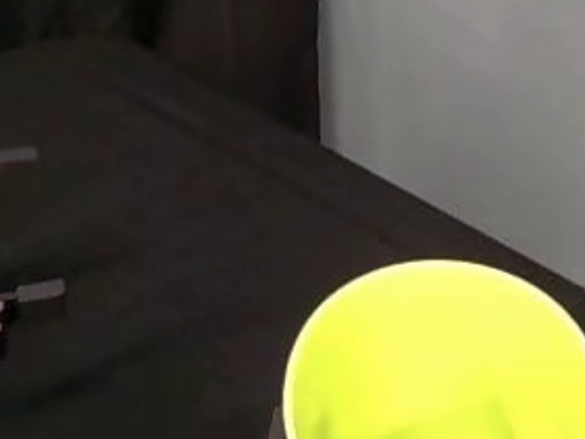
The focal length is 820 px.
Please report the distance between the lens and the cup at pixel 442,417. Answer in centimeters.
~18.7 centimeters.
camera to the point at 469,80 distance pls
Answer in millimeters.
~849 millimeters.
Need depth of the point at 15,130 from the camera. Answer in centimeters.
~67.1 centimeters.
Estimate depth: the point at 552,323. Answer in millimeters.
~163 millimeters.
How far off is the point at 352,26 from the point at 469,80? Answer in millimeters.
~187 millimeters.
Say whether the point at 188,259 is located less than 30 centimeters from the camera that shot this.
No.
